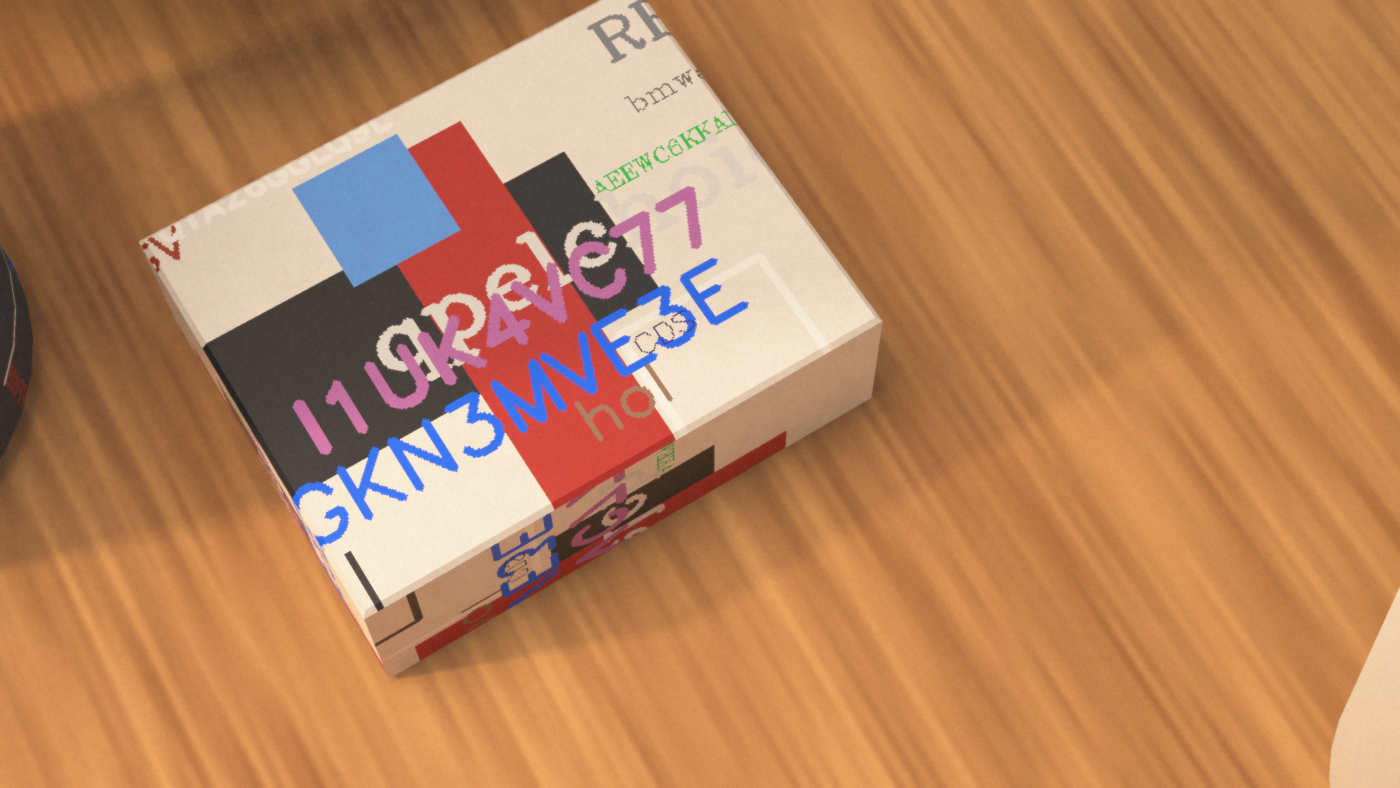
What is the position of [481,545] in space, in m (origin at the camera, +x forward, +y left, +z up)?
(0.317, 0.030, -0.021)

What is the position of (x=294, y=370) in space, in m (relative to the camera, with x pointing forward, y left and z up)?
(0.328, 0.057, 0.003)

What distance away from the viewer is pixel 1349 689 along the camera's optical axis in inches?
13.27

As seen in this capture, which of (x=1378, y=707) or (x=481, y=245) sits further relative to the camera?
(x=481, y=245)

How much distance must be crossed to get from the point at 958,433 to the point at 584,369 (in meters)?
0.06

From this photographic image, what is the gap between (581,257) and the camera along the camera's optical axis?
1.101 feet

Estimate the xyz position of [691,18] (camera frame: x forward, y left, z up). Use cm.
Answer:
(38.6, 0.1, 6.2)

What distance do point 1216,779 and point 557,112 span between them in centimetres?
13.6

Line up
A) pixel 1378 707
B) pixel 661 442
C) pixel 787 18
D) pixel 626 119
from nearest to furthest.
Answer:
pixel 1378 707 → pixel 661 442 → pixel 626 119 → pixel 787 18

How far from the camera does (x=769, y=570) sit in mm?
345

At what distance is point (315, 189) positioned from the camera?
0.34 meters

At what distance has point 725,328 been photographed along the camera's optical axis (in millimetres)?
331

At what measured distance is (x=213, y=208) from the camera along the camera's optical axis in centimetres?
33.9

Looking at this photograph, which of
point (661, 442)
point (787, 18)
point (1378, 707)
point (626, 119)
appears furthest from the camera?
point (787, 18)

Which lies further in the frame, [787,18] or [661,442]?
[787,18]

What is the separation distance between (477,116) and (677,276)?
0.04m

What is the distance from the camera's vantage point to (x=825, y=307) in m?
0.33

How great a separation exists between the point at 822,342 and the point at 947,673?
0.05 meters

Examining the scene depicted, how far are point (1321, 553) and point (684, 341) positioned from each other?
0.10m

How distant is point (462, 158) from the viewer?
1.124 ft

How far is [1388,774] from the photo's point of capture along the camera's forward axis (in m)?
0.29

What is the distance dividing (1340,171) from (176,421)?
7.39 inches

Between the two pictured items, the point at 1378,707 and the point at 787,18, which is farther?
the point at 787,18
